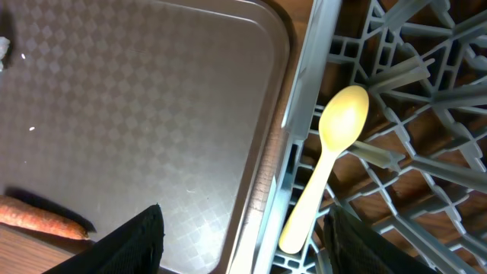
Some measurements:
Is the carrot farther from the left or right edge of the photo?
Right.

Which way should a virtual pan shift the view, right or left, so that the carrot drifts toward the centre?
Left.

